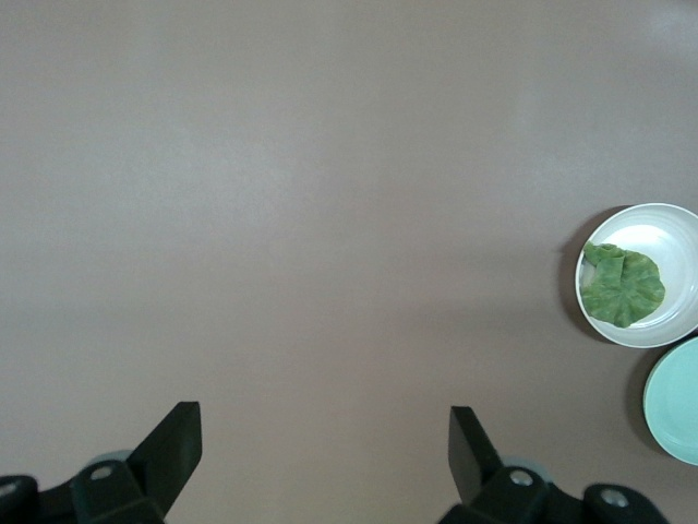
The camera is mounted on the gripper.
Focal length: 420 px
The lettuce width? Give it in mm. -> 116
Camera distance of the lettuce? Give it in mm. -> 580
